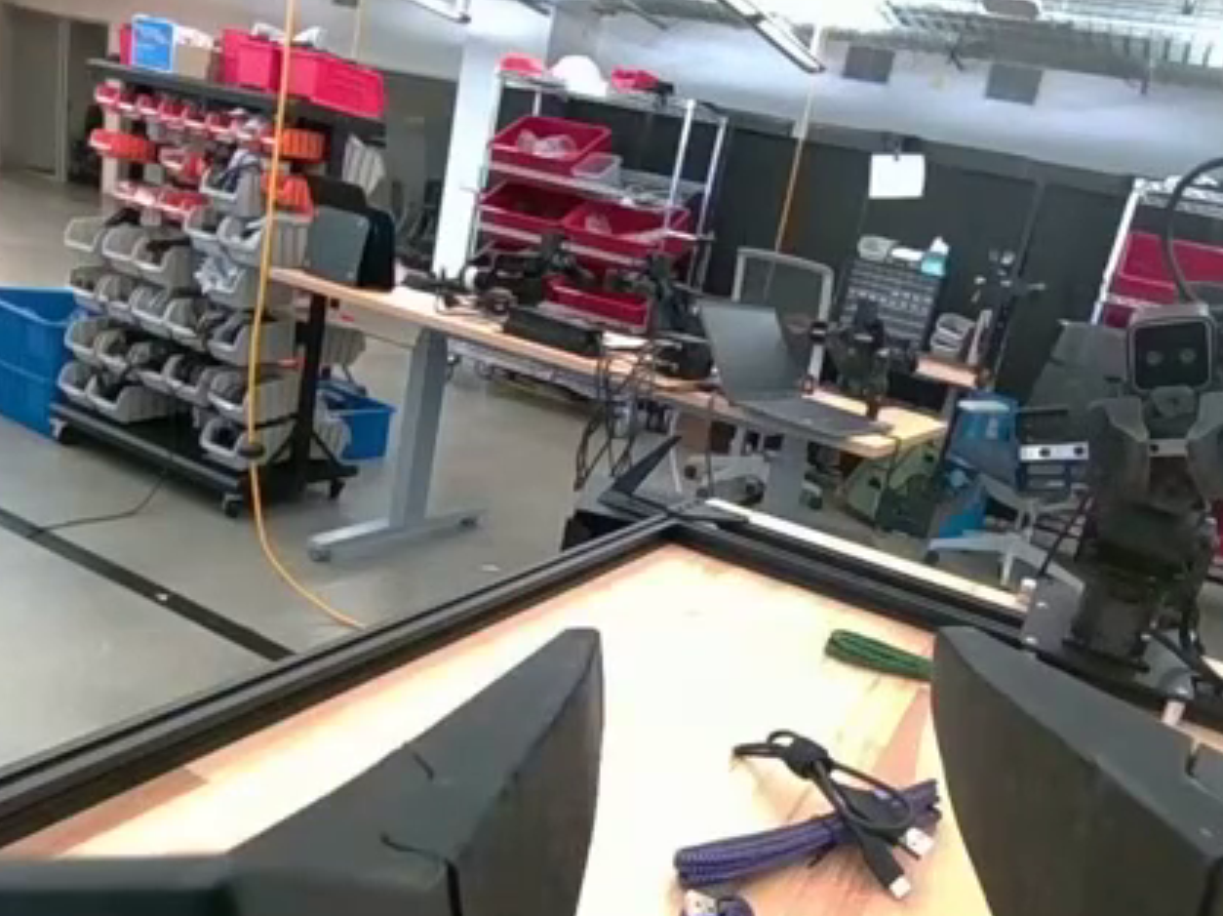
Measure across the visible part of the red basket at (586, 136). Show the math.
Real span ≈ 52.6 cm
Edge pixels: (496, 136), (588, 151)
Span in the image = √((588 - 496)² + (151 - 136)²) = 93 px
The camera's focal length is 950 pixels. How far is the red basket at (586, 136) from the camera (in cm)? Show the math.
Distance from the camera = focal length · real span / span in the image = 950 · 52.6 / 93 = 537.3 cm
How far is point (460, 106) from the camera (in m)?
5.277
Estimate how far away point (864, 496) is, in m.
2.525
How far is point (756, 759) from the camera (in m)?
0.514
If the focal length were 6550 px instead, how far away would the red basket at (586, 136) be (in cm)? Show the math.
Distance from the camera = focal length · real span / span in the image = 6550 · 52.6 / 93 = 3704.6 cm
